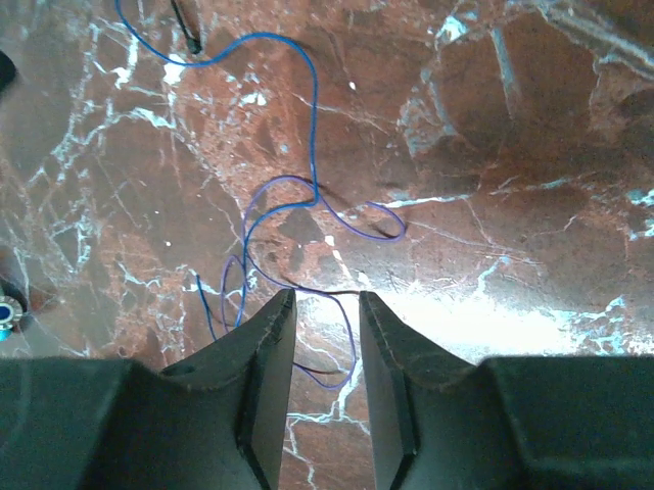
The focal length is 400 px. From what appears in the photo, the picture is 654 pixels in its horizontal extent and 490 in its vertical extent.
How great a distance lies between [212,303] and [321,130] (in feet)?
0.514

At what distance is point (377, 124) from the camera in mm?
199

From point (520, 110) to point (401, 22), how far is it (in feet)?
0.218

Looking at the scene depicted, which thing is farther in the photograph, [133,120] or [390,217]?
[133,120]

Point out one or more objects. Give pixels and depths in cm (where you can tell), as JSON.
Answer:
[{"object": "bench", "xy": [531, 133], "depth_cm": 16.8}, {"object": "wires", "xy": [312, 184]}]

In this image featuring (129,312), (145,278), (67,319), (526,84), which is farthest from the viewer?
(67,319)

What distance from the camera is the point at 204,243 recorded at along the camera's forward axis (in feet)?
0.926

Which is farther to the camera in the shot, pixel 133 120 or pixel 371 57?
pixel 133 120

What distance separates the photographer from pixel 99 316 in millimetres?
382

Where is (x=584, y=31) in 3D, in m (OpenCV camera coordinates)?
(0.096, -0.082, 0.150)

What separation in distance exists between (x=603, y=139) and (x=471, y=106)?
53 millimetres

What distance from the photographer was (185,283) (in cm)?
30.5

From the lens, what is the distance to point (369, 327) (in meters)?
0.105

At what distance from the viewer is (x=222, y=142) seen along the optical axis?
24.9 centimetres

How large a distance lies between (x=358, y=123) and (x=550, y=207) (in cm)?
9.8

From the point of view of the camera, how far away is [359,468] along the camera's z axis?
10.69 inches

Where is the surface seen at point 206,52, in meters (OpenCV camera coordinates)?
(-0.073, -0.116, 0.236)

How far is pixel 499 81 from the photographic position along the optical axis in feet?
0.552
